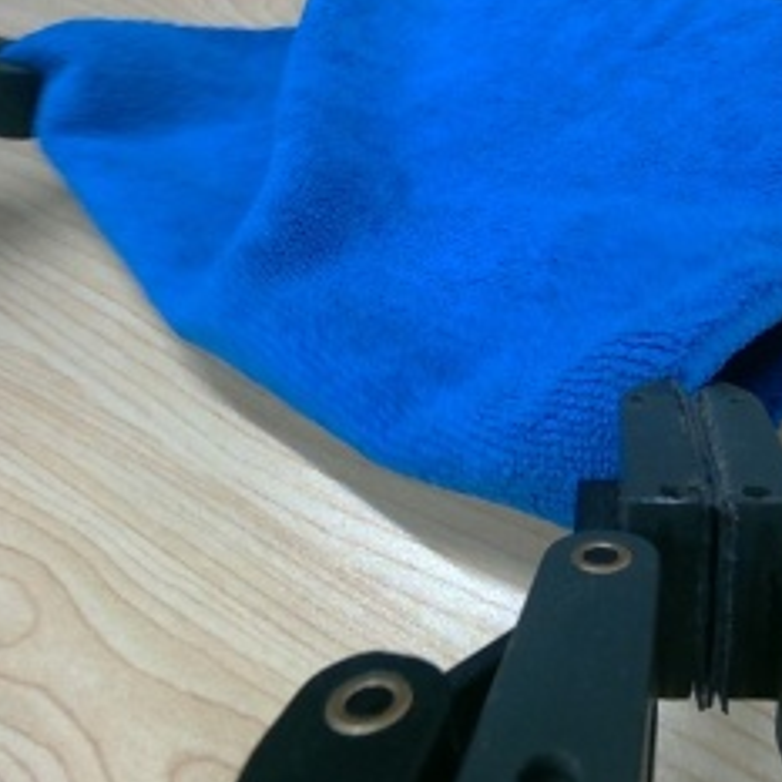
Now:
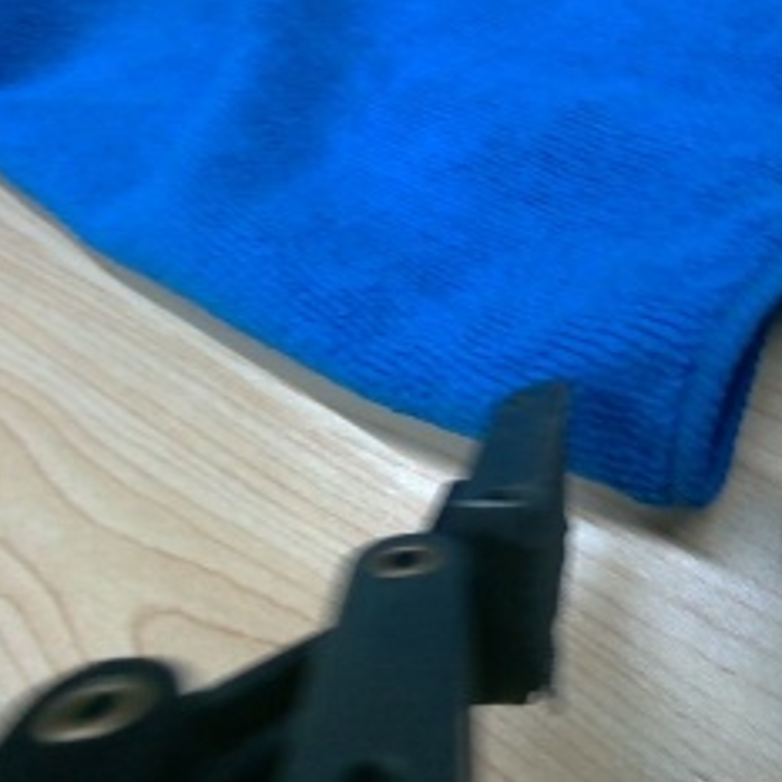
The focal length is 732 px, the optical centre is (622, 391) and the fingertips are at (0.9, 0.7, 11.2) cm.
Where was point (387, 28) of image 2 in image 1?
[403, 144]
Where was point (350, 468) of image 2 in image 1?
[376, 606]
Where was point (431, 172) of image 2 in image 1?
[448, 283]
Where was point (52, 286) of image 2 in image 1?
[92, 427]
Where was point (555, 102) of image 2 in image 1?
[561, 218]
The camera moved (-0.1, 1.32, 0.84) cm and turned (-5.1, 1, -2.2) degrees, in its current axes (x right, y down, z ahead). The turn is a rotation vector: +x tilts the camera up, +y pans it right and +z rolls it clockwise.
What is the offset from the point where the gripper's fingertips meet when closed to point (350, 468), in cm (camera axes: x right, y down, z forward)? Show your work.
Match in image 1: (376, 606)
Lens distortion: small
Corrected for the turn = (376, 606) rotated by (5.1, -1, 2.2) degrees = (360, 528)
Disparity in y = 528 - 468 = 60 px
Pixels from centre = 528 - 391 = 137 px
Depth = (focal length * move down - pixels from centre * move ahead) / disparity = (732 * 1.32 - 137 * 0.84) / 60 = (966.24 - 115.08) / 60 = 851.16 / 60 = 14.2 cm
Right of the camera = (x - centre x) * depth / focal length = (350 - 622) * 14.2 / 732 = -5.3 cm
Down from the camera = (y - centre y) * depth / focal length = (468 - 391) * 14.2 / 732 = 1.5 cm
Offset = (right, down, depth) - fingertips = (-5.3, 1.5, 14.2) - (0.9, 0.7, 11.2) = (-6.2, 0.8, 3.0) cm
Between the fingers? no
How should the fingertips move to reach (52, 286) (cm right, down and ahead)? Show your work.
Match in image 1: (92, 427)
Lens distortion: small
Corrected for the turn = (92, 427) rotated by (5.1, -1, 2.2) degrees = (72, 341)
Disparity in y = 341 - 286 = 55 px
Pixels from centre = 341 - 391 = -50 px
Depth = (focal length * move down - pixels from centre * move ahead) / disparity = (732 * 1.32 - (-50) * 0.84) / 55 = (966.24 - (-42)) / 55 = 1008.24 / 55 = 18.3 cm
Right of the camera ≈ -14.4 cm
Down from the camera ≈ -2.7 cm
Offset = (right, down, depth) - fingertips = (-14.4, -2.7, 18.3) - (0.9, 0.7, 11.2) = (-15.3, -3.4, 7.1) cm
Between the fingers? no
